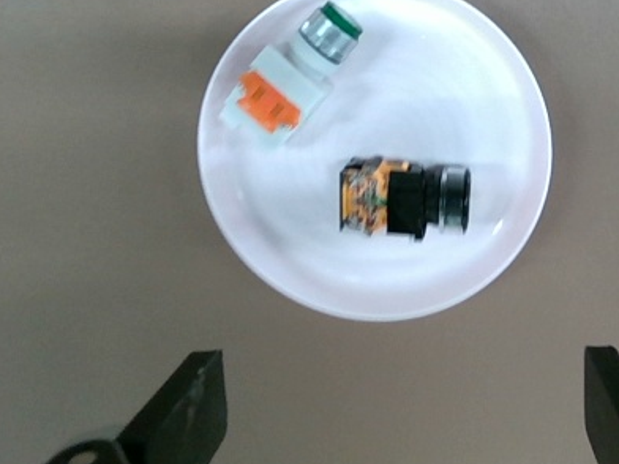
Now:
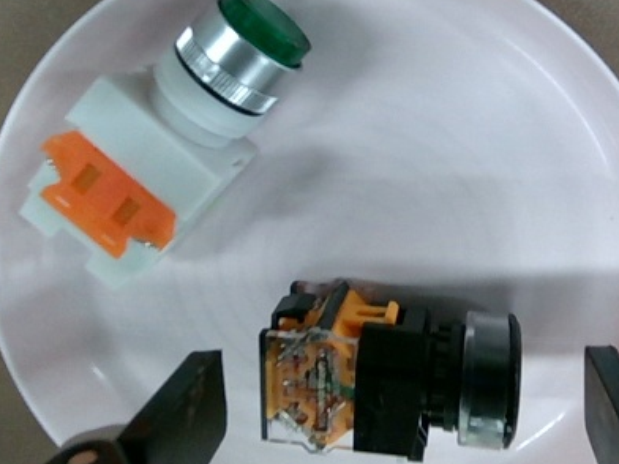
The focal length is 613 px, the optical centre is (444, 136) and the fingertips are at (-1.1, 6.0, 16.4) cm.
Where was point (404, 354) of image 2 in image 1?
[412, 182]
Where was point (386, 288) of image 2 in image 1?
[401, 159]
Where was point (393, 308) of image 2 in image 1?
[406, 164]
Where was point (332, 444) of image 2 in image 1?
[376, 231]
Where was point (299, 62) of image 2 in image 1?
[357, 37]
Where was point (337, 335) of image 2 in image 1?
[378, 174]
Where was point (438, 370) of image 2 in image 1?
[428, 190]
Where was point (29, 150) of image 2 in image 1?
[225, 84]
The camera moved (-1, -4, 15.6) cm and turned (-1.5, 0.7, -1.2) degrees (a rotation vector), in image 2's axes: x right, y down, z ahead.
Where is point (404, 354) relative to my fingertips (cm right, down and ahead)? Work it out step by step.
In image 1: (412, 182)
Lens distortion: small
Corrected for the turn = (412, 182) rotated by (1.5, -0.7, 1.2) degrees = (404, 165)
Parallax in y = 165 - 354 = -189 px
Pixels from centre = 165 - 136 = 29 px
Depth = (focal length · move down - pixels from centre · move ahead) / parallax = (613 · (-4) - 29 · 15.6) / (-189) = (-2452 - 452.4) / (-189) = -2904.4 / (-189) = 15.4 cm
Right of the camera = (x - centre x) · depth / focal length = (404 - 444) · 15.4 / 613 = -1.0 cm
Down from the camera = (y - centre y) · depth / focal length = (354 - 136) · 15.4 / 613 = 5.5 cm
Offset = (right, down, depth) - fingertips = (-1.0, 5.5, 15.4) - (-1.1, 6.0, 16.4) = (0.1, -0.5, -1.0) cm
Between the fingers? yes
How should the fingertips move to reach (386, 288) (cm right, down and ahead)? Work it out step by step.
In image 1: (401, 159)
Lens distortion: small
Corrected for the turn = (401, 159) rotated by (1.5, -0.7, 1.2) degrees = (393, 142)
Parallax in y = 142 - 288 = -146 px
Pixels from centre = 142 - 136 = 6 px
Depth = (focal length · move down - pixels from centre · move ahead) / parallax = (613 · (-4) - 6 · 15.6) / (-146) = (-2452 - 93.6) / (-146) = -2545.6 / (-146) = 17.4 cm
Right of the camera = (x - centre x) · depth / focal length = (386 - 444) · 17.4 / 613 = -1.6 cm
Down from the camera = (y - centre y) · depth / focal length = (288 - 136) · 17.4 / 613 = 4.3 cm
Offset = (right, down, depth) - fingertips = (-1.6, 4.3, 17.4) - (-1.1, 6.0, 16.4) = (-0.5, -1.7, 1.0) cm
Between the fingers? maybe
